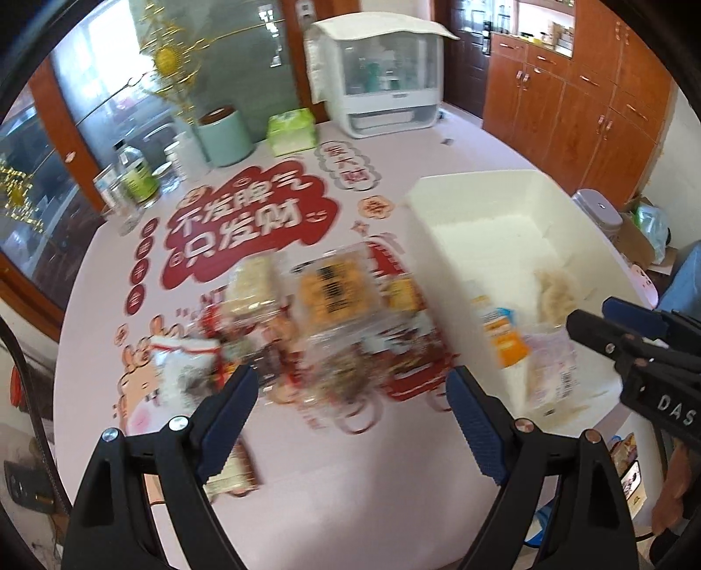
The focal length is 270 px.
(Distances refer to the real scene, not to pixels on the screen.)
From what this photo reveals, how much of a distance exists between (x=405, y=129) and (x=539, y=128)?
157.4 cm

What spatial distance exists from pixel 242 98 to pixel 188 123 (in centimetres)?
15.4

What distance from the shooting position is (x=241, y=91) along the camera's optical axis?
0.499m

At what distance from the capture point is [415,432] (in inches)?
9.15

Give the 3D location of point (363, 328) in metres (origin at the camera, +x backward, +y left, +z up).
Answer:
(-0.268, -0.015, -0.031)

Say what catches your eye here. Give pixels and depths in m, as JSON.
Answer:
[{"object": "green canister", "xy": [226, 136], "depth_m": 0.482}, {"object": "white dish cabinet", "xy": [377, 75], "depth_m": 0.420}, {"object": "pink table", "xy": [351, 491], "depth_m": 0.207}, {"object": "tissue pack", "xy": [292, 132], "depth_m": 0.488}]

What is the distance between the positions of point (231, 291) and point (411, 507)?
0.301 m

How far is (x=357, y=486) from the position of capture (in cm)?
21.0

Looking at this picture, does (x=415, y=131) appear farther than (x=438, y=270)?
Yes

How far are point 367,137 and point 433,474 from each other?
2.061 ft

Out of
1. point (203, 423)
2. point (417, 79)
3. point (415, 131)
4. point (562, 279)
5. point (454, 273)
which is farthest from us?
point (415, 131)

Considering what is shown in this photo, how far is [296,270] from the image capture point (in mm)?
298

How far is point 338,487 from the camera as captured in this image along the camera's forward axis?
0.210 metres

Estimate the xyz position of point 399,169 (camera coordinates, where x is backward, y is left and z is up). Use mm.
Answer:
(-456, -94, 239)

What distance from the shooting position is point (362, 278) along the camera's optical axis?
0.931 ft

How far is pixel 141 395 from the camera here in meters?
0.270

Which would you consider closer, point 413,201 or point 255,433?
point 255,433

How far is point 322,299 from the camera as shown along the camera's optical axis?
272 millimetres
